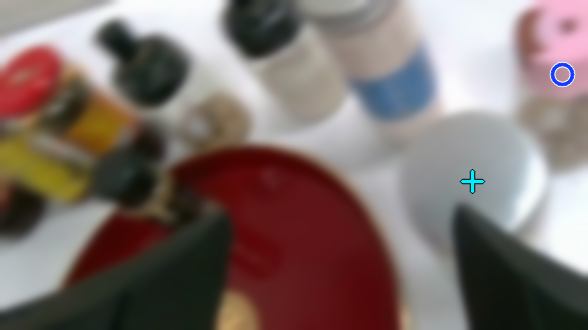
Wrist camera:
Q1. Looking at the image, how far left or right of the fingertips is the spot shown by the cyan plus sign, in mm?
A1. right: 49

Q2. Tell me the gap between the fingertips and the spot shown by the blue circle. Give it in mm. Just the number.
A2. 166

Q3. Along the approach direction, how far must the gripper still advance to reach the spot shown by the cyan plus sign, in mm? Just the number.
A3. 33

